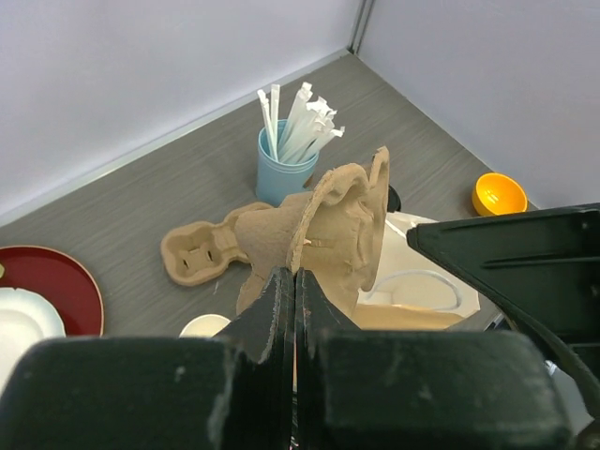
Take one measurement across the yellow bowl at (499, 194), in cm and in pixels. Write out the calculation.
Actual size ~ 11.5 cm
Edge pixels: (472, 194), (524, 194)
Apparent size = 524 - 472 = 52 px
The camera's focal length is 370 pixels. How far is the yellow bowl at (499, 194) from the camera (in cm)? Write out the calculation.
Depth = focal length * actual size / apparent size = 370 * 11.5 / 52 = 81.8 cm
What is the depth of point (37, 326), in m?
0.554
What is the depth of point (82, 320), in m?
0.590
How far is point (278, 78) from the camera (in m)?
0.934
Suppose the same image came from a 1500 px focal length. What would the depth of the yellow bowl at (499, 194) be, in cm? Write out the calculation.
Depth = focal length * actual size / apparent size = 1500 * 11.5 / 52 = 331.7 cm
